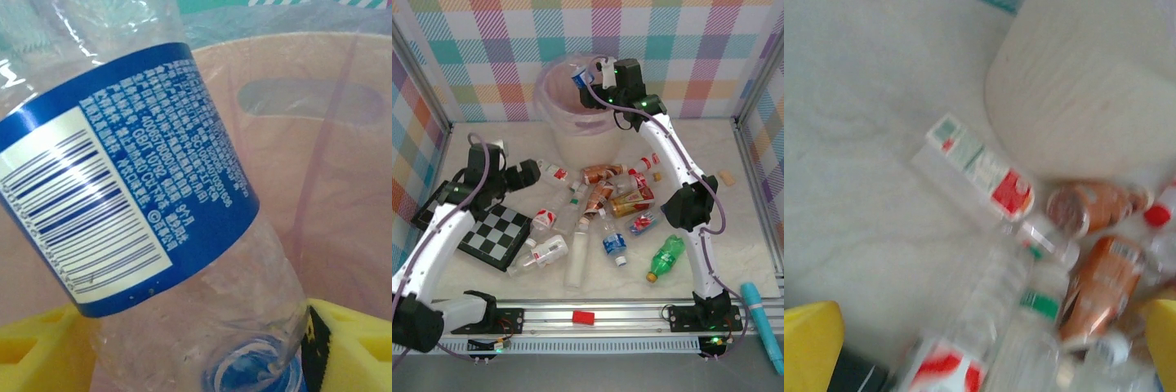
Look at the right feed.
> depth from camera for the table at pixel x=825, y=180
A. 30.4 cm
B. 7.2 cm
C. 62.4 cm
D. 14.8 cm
A
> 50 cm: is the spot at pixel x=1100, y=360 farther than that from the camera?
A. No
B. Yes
A
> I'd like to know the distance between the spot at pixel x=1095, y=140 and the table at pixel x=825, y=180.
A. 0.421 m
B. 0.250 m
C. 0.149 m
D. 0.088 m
B
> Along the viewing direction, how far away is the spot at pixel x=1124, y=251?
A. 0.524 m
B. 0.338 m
B
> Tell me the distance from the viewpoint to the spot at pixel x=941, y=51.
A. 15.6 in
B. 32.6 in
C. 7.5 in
A
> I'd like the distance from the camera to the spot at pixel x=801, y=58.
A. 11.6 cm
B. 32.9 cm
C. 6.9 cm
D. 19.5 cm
B
